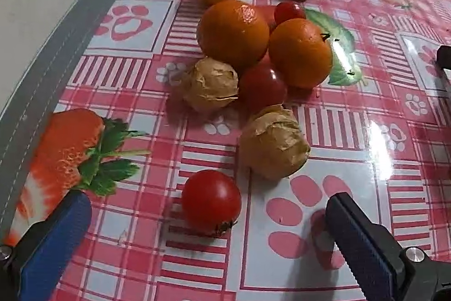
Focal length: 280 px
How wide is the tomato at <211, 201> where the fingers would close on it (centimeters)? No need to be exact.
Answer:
2 centimeters wide.
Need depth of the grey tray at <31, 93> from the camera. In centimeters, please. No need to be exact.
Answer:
Close to 12 centimeters.
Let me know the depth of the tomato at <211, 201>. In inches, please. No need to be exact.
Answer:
Roughly 4 inches.
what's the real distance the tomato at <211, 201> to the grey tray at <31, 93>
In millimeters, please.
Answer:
It's about 96 millimeters.
